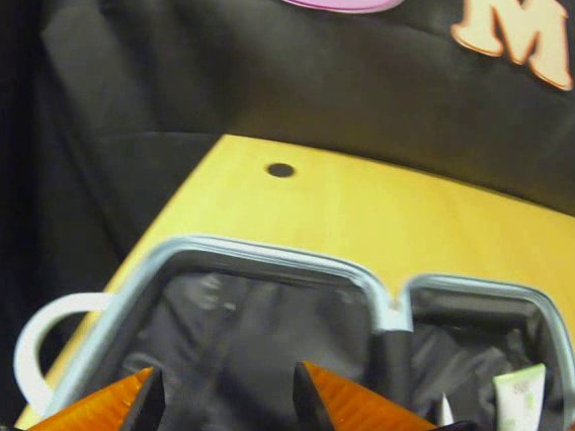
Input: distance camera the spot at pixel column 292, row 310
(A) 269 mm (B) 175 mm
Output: A
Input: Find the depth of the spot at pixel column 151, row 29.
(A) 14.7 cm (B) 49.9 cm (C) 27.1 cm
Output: B
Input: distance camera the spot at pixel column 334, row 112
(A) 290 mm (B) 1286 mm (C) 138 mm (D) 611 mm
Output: D
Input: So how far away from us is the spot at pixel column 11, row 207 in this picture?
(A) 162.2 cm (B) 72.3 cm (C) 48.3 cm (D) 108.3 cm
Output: C
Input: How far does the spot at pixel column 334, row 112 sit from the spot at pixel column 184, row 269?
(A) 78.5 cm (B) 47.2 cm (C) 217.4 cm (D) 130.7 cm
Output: B
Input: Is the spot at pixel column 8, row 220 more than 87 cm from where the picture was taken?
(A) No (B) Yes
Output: A
